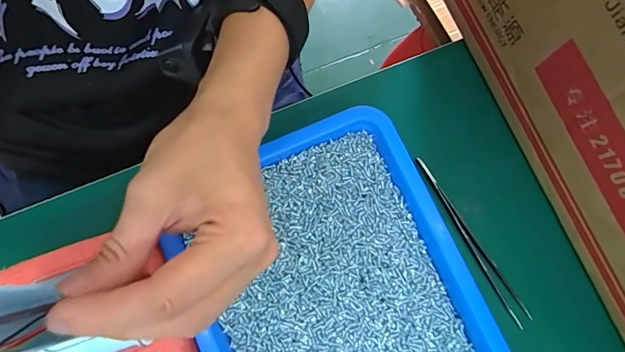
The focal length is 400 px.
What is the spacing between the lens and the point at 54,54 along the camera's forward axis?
262mm

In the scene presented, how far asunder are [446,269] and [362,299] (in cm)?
6.0

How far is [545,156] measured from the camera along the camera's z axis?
27.5cm

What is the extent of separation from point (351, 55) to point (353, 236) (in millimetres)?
1000

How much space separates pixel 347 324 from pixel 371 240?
57 millimetres

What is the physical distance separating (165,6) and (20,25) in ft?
0.277

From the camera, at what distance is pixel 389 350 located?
0.261 m

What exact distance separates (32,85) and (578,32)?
34.4 cm

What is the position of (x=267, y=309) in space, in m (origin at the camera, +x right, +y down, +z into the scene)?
(-0.030, 0.089, 0.264)

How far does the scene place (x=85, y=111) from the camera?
0.323 m

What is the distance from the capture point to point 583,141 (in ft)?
0.779

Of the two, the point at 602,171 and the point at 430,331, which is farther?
the point at 430,331

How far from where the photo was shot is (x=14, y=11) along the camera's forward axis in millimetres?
227

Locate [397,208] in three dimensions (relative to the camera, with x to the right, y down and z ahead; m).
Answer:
(0.059, 0.022, 0.275)

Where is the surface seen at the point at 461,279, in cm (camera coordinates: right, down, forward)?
(9.6, 6.6, 25.5)

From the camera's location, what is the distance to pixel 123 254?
0.529ft

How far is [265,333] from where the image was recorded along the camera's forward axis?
261 millimetres

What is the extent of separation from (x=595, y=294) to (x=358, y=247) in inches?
6.80

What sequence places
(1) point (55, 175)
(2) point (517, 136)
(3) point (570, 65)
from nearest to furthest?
(3) point (570, 65) → (2) point (517, 136) → (1) point (55, 175)

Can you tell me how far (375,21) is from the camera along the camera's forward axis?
1127 mm

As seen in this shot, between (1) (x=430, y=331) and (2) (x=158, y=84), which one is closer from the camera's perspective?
(1) (x=430, y=331)

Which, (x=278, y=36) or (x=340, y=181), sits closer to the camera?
(x=278, y=36)

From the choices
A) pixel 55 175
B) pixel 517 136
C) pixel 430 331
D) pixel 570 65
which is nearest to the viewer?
pixel 570 65
